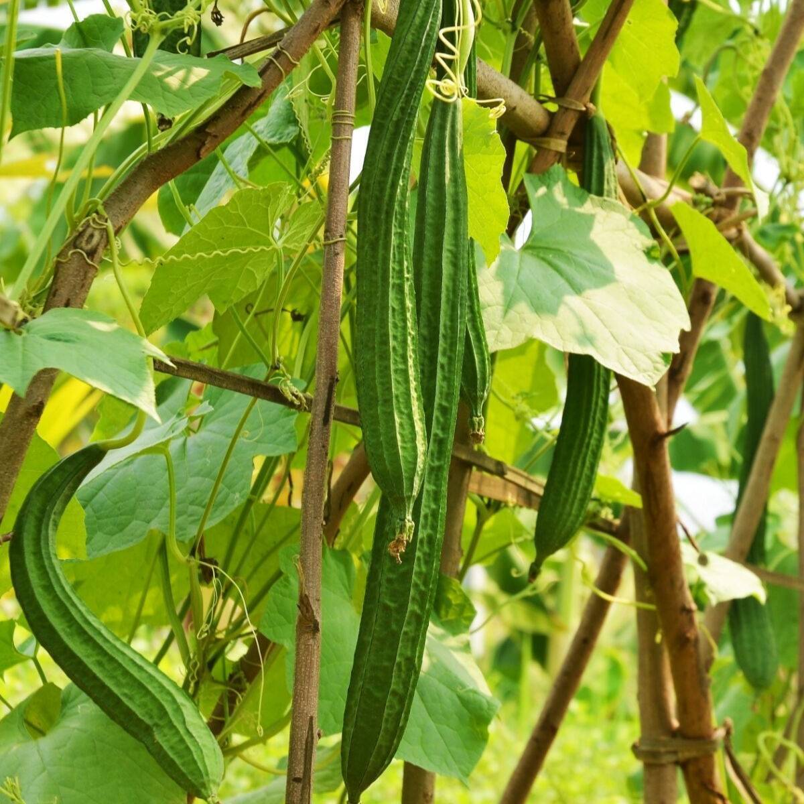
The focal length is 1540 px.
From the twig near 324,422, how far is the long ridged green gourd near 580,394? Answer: Approximately 32.4 cm
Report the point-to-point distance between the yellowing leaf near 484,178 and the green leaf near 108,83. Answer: Approximately 24.4 cm
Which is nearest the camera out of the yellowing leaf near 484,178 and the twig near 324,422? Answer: The twig
